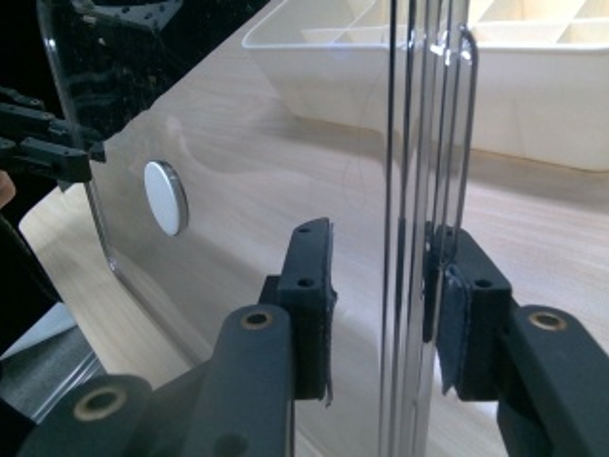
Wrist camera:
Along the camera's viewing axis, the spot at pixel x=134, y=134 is 25.7 centimeters out.
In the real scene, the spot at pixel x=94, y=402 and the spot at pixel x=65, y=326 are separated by 167.0 centimeters, point to point.
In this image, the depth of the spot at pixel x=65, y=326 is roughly 149.5 centimeters.
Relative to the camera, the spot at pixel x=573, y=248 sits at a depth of 18.1 centimeters.
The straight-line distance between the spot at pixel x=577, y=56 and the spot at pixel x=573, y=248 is 8.4 centimeters.
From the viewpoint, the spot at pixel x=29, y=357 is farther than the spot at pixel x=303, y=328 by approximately 147.7 centimeters.
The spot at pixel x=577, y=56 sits 15.5 centimeters from the camera.
